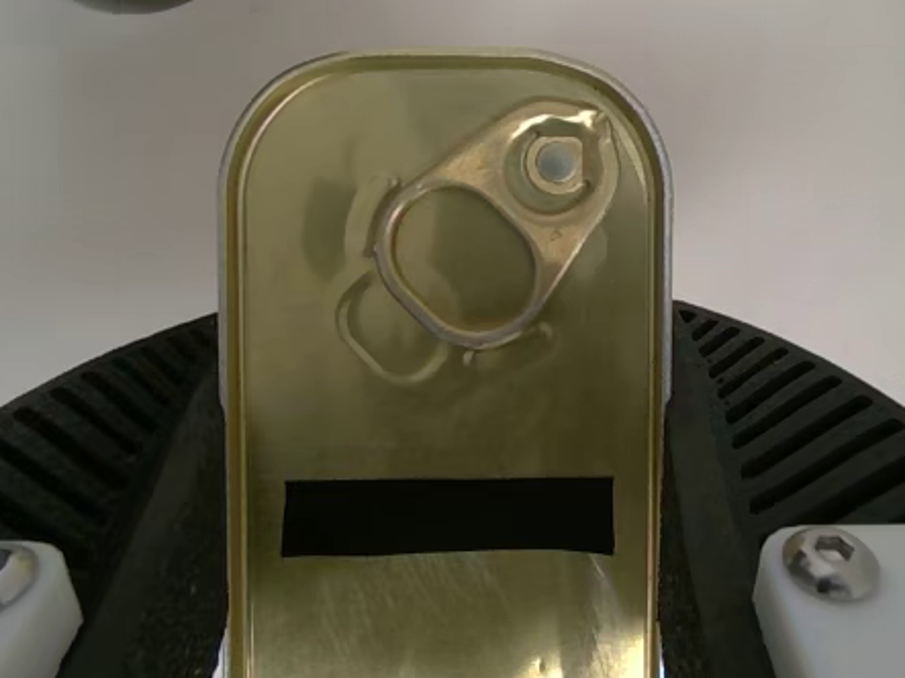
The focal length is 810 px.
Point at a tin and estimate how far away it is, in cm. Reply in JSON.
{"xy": [454, 419], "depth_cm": 9.4}
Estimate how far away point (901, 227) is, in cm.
18.3
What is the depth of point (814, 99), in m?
0.184
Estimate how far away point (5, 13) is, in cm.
18.0
